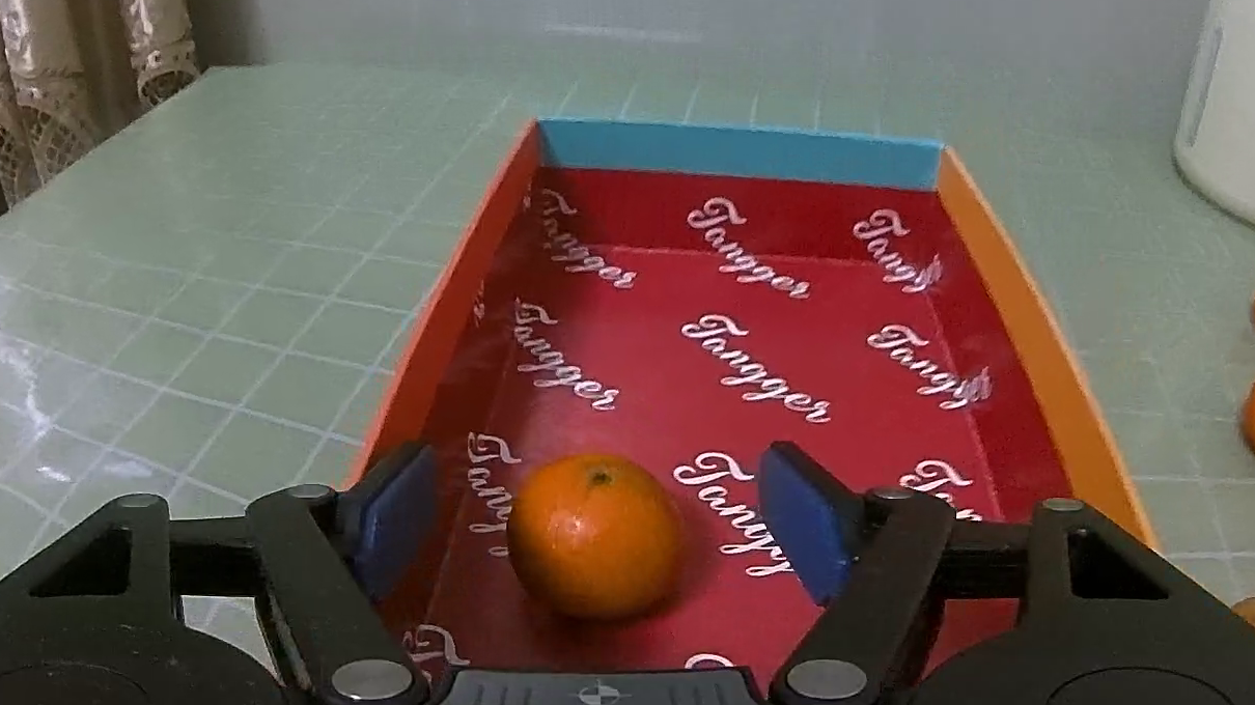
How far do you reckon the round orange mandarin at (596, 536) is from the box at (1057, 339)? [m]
Approx. 0.130 m

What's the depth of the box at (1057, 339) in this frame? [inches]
Approx. 7.1 in

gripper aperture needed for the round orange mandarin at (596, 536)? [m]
Approx. 0.041 m

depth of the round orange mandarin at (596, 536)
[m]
Approx. 0.164 m

